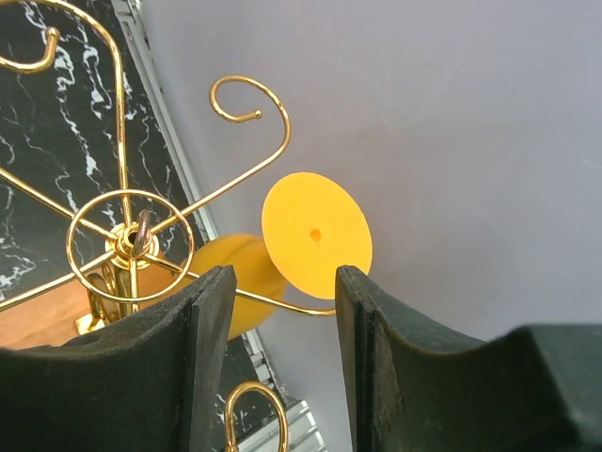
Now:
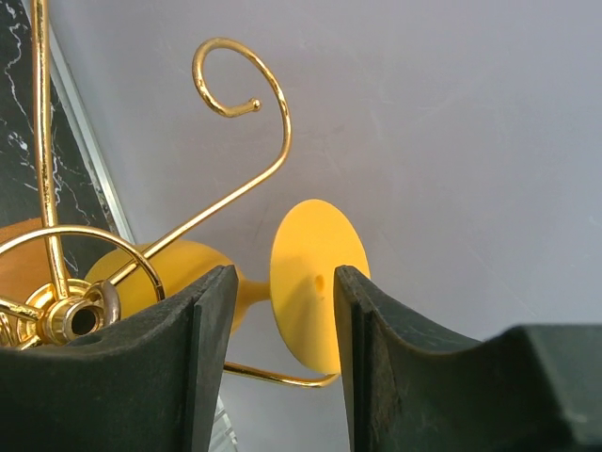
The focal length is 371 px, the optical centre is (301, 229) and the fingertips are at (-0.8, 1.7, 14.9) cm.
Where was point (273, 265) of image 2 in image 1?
[265, 226]
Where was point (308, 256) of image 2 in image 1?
[302, 213]
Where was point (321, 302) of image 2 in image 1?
[318, 248]
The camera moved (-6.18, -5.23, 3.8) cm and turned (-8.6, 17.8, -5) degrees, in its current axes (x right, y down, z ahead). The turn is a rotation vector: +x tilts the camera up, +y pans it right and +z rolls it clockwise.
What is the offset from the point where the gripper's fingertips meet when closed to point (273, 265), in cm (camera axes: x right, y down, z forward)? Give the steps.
In image 1: (265, 226)
Lens distortion: small
Corrected for the turn = (265, 226) rotated by (8.6, -17.8, 5) degrees = (142, 158)
Disparity in x = 142 - 273 = -131 px
Pixels from centre = 142 - 301 = -159 px
Depth = (focal length * move right - pixels from centre * move ahead) / disparity = (371 * (-6.18) - (-159) * 3.8) / (-131) = (-2292.78 - (-604.2)) / (-131) = -1688.58 / (-131) = 12.9 cm
Right of the camera = (x - centre x) * depth / focal length = (273 - 301) * 12.9 / 371 = -1.0 cm
Down from the camera = (y - centre y) * depth / focal length = (265 - 229) * 12.9 / 371 = 1.3 cm
Offset = (right, down, depth) - fingertips = (-1.0, 1.3, 12.9) - (-0.8, 1.7, 14.9) = (-0.2, -0.4, -2.0) cm
Is that point where the fingertips would close? no
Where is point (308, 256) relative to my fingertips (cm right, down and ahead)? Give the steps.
In image 1: (302, 213)
Lens distortion: small
Corrected for the turn = (302, 213) rotated by (8.6, -17.8, 5) degrees = (186, 149)
Disparity in x = 186 - 308 = -122 px
Pixels from centre = 186 - 301 = -115 px
Depth = (focal length * move right - pixels from centre * move ahead) / disparity = (371 * (-6.18) - (-115) * 3.8) / (-122) = (-2292.78 - (-437)) / (-122) = -1855.78 / (-122) = 15.2 cm
Right of the camera = (x - centre x) * depth / focal length = (308 - 301) * 15.2 / 371 = 0.3 cm
Down from the camera = (y - centre y) * depth / focal length = (256 - 229) * 15.2 / 371 = 1.1 cm
Offset = (right, down, depth) - fingertips = (0.3, 1.1, 15.2) - (-0.8, 1.7, 14.9) = (1.1, -0.6, 0.3) cm
Is that point where the fingertips would close? maybe
